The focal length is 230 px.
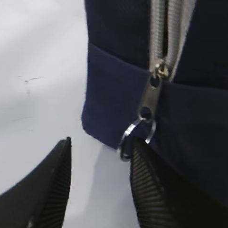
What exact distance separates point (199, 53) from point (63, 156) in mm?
67

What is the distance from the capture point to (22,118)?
8.69 inches

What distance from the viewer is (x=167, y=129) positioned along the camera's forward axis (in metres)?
0.129

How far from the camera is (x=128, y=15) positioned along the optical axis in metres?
0.100

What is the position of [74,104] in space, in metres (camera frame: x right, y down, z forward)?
(-0.039, -0.010, 0.231)

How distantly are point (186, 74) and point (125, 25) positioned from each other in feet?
0.112

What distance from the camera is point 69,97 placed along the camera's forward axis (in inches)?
9.37

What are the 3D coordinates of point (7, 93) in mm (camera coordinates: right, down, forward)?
(-116, -22, 248)

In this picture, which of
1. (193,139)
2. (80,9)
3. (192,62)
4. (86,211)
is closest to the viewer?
(192,62)

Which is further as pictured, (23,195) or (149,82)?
(149,82)

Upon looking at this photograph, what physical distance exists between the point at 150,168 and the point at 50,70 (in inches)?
8.58

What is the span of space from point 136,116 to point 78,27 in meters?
0.260

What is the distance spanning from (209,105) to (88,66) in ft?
0.231

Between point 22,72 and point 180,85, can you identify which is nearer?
point 180,85

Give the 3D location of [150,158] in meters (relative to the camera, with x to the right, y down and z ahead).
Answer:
(0.015, 0.018, 0.097)

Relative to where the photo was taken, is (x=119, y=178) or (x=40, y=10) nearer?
(x=119, y=178)

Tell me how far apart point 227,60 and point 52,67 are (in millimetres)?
228

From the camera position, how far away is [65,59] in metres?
0.290

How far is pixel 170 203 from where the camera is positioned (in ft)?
0.225

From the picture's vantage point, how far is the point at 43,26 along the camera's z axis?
1.183 feet

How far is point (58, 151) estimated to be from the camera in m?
0.100

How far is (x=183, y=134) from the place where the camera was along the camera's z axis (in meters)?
0.124

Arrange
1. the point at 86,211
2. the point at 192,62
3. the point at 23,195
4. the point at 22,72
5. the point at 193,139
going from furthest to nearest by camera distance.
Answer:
the point at 22,72
the point at 86,211
the point at 193,139
the point at 192,62
the point at 23,195
